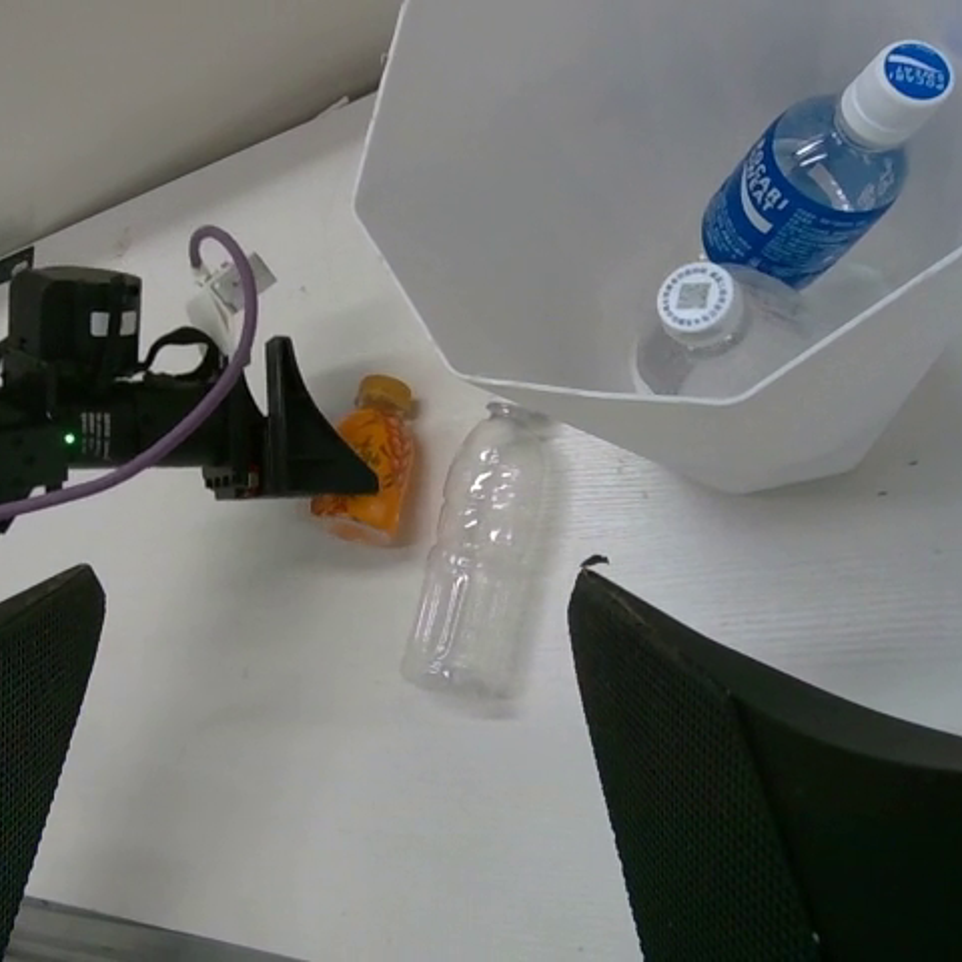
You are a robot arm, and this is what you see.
**Could you tell me how far to the left or right the white faceted bin at (556, 139) is from the fingers? Round it.**
right by 0.09 metres

**how far left or right do the fingers have to go to be in line with the white cap at (894, 95)
Round it.**
right by 0.21 metres

**Determine whether the bottle at (822, 171) is positioned to the right of the gripper in the frame. (yes/no)**
yes

**Tell me the distance from the camera to the bottle at (822, 171). Round it.**
0.34 metres

